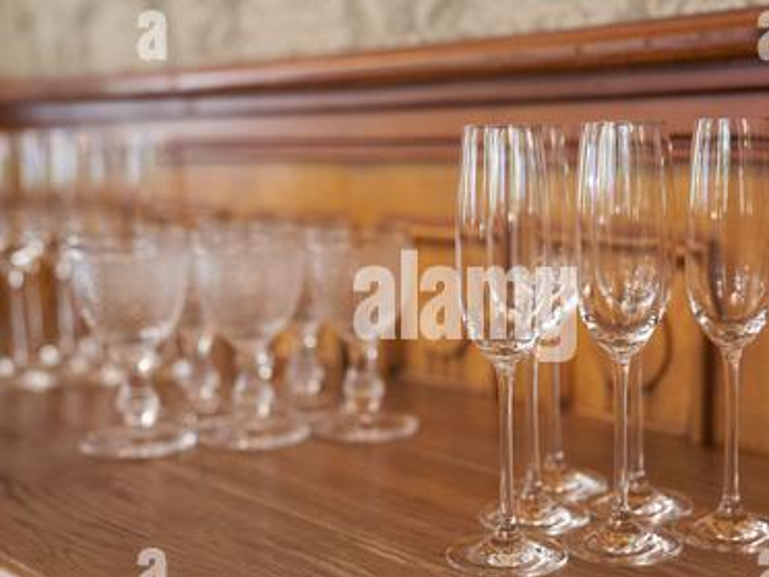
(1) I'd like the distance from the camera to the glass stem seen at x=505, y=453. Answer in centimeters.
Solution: 97.5
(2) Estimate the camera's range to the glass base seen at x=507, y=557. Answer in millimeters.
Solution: 960
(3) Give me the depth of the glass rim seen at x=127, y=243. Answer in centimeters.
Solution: 130.8
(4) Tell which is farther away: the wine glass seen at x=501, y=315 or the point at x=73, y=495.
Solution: point at x=73, y=495
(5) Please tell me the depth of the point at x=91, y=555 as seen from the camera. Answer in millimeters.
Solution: 996
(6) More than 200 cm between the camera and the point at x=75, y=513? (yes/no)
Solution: no
